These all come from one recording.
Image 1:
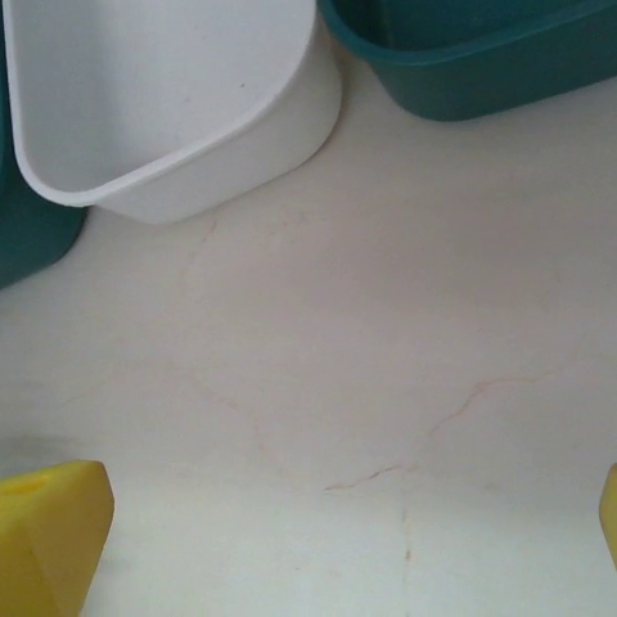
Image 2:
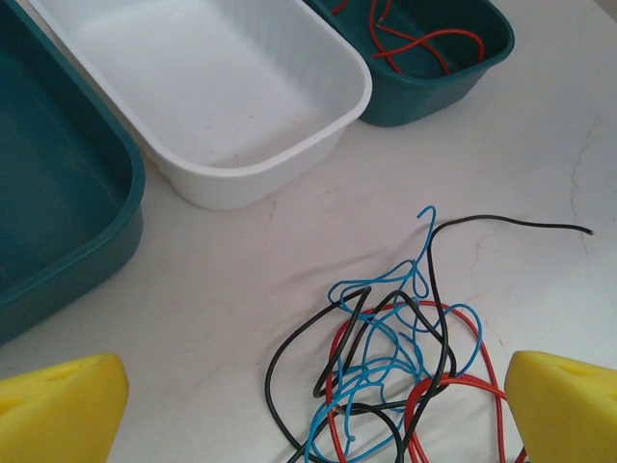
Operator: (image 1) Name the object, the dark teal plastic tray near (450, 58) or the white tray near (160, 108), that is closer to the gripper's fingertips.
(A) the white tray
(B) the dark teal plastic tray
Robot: (B)
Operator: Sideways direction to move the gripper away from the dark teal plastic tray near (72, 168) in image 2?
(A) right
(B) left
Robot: (A)
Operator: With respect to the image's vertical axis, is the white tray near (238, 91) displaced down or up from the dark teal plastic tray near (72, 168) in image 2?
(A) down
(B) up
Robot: (B)
